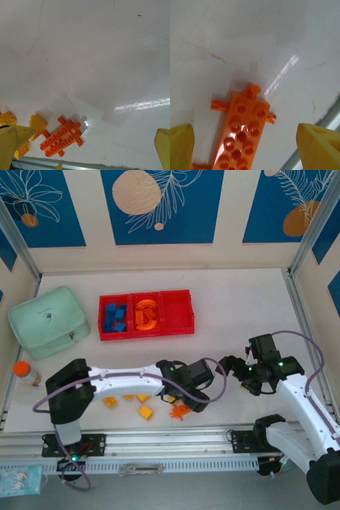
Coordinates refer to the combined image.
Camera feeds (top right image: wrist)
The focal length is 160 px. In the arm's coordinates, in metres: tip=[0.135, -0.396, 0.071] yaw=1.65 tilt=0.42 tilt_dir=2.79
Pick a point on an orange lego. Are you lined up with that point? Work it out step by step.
Orange lego: at (241, 131)
Going straight down, the gripper lands at: (238, 115)
Gap right in the picture ≈ 0.003 m
Gap up in the picture ≈ -0.014 m
Picture right, in the arm's axes = (cos(yaw), sin(yaw)) = (cos(1.65), sin(1.65)) = (-0.079, 0.997)
Picture up, in the arm's axes = (-sin(yaw), cos(yaw)) = (-0.997, -0.079)
Move = gap right · picture right + gap up · picture up = 0.003 · (-0.079, 0.997) + (-0.014) · (-0.997, -0.079) = (0.014, 0.004) m
New position = tip + move = (0.135, -0.396) + (0.014, 0.004) = (0.149, -0.392) m
Distance to move = √(0.014² + 0.004²) = 0.015 m
Lined up (within 0.02 m)? 0.015 < 0.02, so yes
